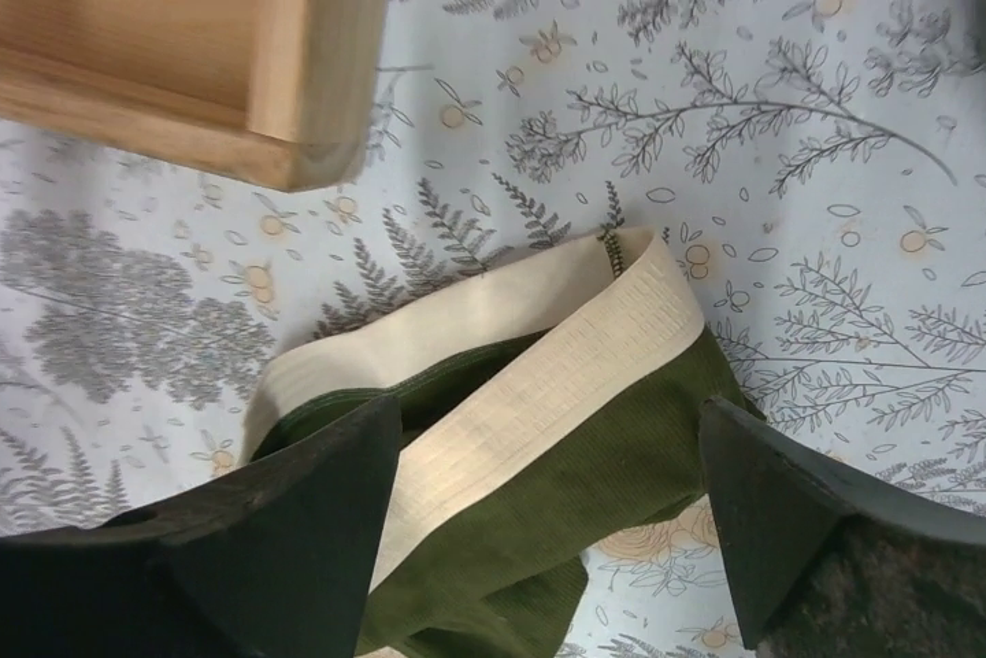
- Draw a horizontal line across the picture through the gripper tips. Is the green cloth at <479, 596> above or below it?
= below
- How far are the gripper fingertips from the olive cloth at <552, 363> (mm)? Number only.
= 67
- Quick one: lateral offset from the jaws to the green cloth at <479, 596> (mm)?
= left 30
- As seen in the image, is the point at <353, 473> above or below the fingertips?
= below
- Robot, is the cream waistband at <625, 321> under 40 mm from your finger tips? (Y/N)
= N
